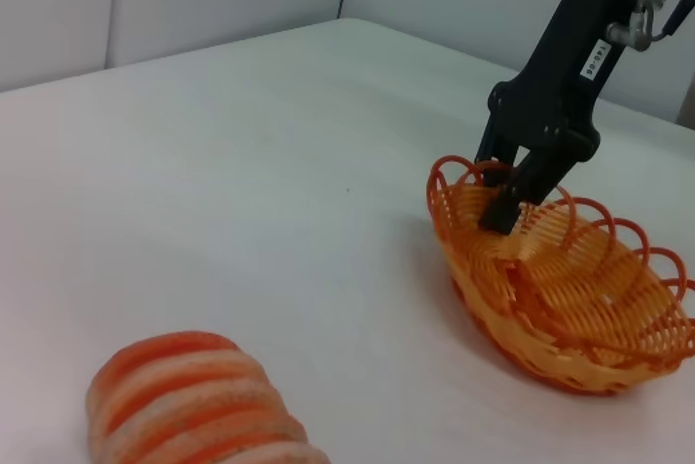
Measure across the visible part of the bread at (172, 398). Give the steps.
Actual size: about 6.1 cm
Opposite edges: (86, 398), (281, 398)
Size in the image = 281 - 86 = 195 px
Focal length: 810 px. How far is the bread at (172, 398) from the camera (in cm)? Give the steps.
Distance from the camera = focal length * actual size / size in the image = 810 * 6.1 / 195 = 25.3 cm
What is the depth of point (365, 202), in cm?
48.4
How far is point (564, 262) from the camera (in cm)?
42.7
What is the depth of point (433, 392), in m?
0.34
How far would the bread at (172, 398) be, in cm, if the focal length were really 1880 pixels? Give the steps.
Distance from the camera = focal length * actual size / size in the image = 1880 * 6.1 / 195 = 58.8 cm
